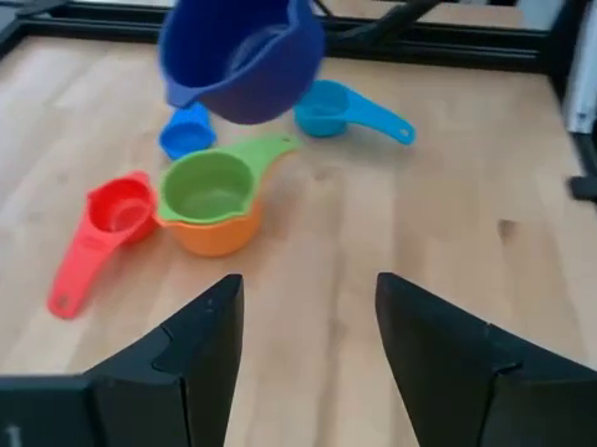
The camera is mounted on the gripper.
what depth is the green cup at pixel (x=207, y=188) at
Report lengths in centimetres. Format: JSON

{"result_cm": 36.1}

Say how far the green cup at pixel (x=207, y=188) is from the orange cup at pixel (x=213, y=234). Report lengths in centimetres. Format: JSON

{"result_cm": 6.3}

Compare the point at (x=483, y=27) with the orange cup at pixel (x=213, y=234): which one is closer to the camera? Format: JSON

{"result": "orange cup at pixel (x=213, y=234)"}

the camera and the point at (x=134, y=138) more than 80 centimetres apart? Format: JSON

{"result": false}

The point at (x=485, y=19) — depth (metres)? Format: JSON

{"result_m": 0.589}

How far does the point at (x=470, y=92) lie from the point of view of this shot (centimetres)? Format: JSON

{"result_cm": 50.4}

